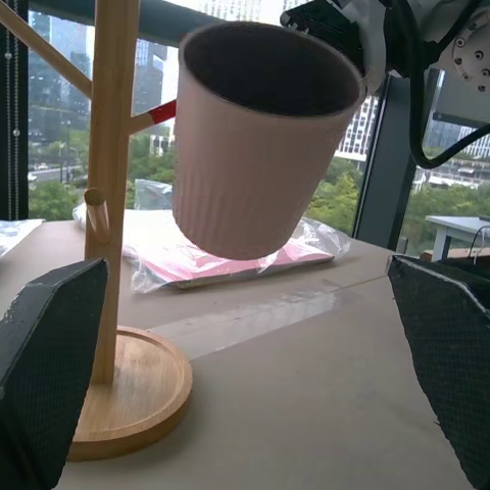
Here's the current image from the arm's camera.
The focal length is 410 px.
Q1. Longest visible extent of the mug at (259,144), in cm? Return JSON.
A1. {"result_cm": 11.6}

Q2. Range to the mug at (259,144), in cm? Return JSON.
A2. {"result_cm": 16.7}

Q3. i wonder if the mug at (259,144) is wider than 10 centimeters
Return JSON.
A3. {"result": false}

